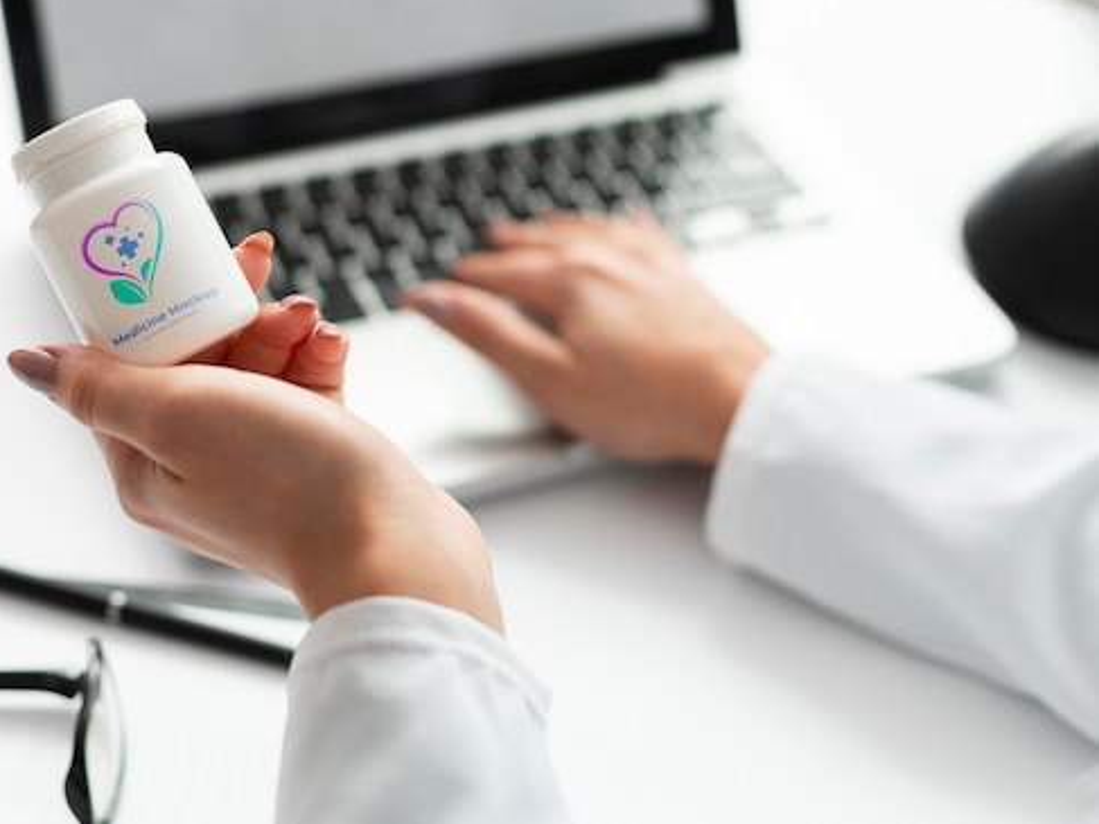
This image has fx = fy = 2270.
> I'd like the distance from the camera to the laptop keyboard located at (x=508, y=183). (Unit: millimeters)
985 millimeters.
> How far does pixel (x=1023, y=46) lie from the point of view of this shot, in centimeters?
112.6 centimeters.
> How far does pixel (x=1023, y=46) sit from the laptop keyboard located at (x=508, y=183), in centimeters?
30.8 centimeters.
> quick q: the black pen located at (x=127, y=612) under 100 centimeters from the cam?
Yes.
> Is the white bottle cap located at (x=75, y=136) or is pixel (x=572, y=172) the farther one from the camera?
Pixel (x=572, y=172).
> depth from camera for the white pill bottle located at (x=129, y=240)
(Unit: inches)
25.7 inches.
